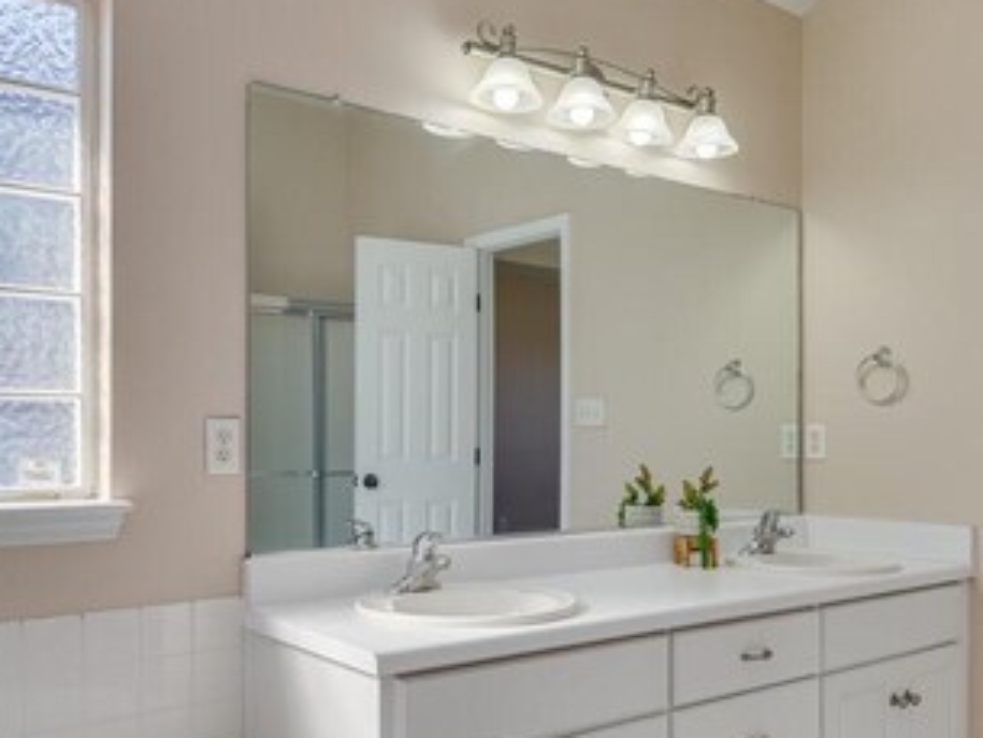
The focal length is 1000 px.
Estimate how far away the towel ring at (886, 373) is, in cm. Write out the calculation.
Opposite edges: (882, 345), (882, 407)
True size ≈ 18.5 cm
Size in the image = 407 − 345 = 62 px
Depth = focal length × true size / size in the image = 1000 × 18.5 / 62 = 298.4 cm
